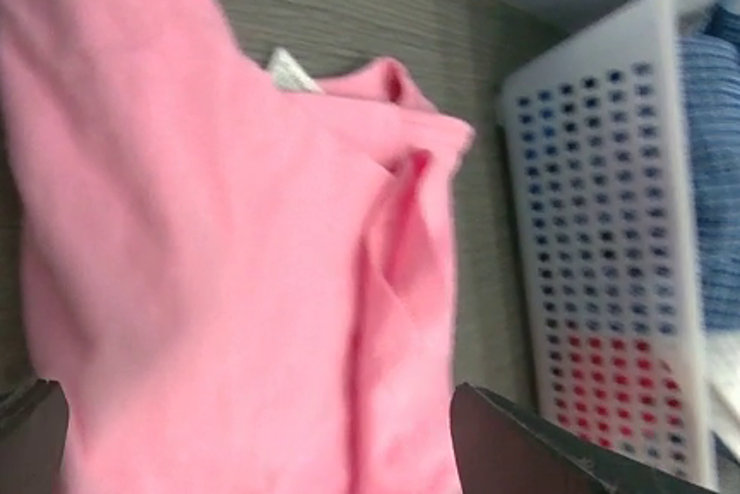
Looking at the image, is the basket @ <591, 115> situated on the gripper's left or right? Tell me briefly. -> To bring the tool in line with the basket @ <591, 115>, nudge it right.
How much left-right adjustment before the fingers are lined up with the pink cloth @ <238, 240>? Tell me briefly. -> Measured sideways from the fingers, the position of the pink cloth @ <238, 240> is 0.7 cm left.
